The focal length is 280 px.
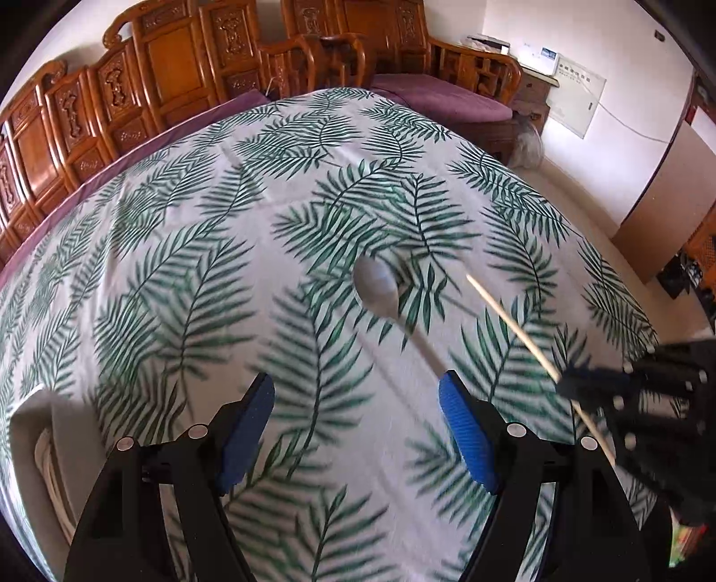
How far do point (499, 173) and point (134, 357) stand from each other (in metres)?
0.432

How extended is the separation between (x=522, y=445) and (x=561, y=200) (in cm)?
161.0

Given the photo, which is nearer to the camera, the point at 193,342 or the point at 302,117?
the point at 193,342

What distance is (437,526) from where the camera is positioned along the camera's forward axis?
0.377ft

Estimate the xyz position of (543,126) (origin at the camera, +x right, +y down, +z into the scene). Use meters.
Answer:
(1.067, -1.027, 1.062)

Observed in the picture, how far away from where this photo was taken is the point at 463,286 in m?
0.198

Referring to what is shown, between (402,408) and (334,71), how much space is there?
0.838 metres

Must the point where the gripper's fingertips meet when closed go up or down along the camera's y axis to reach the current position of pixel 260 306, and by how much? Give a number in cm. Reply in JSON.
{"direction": "up", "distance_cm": 3.3}

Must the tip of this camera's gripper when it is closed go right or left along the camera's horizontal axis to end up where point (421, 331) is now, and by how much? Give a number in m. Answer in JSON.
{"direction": "right", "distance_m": 0.042}

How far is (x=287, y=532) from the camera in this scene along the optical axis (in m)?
0.113

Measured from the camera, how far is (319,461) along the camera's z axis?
5.38 inches

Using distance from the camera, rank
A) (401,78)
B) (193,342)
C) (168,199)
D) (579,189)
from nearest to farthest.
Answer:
(193,342), (168,199), (401,78), (579,189)

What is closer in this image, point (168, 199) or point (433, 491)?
point (433, 491)

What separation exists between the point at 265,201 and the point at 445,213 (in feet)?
0.573

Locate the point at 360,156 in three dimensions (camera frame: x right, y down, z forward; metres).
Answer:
(0.003, -0.175, 0.290)

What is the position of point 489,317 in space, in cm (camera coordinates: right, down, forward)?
(9.6, 0.9, 18.5)

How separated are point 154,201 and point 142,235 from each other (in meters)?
0.067

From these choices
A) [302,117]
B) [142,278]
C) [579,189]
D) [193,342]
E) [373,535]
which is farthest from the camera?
[579,189]

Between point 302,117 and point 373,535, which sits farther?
point 302,117

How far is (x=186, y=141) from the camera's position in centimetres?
34.8

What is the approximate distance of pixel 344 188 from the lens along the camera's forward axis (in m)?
0.255

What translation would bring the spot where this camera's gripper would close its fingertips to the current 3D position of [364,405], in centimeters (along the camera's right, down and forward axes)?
(0.4, 2.4, 2.4)

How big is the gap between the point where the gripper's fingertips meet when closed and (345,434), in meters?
0.042

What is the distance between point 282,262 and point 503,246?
0.628 feet

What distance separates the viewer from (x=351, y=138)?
315 mm

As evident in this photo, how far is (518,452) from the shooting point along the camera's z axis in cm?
6.5

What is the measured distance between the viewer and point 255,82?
0.755 metres
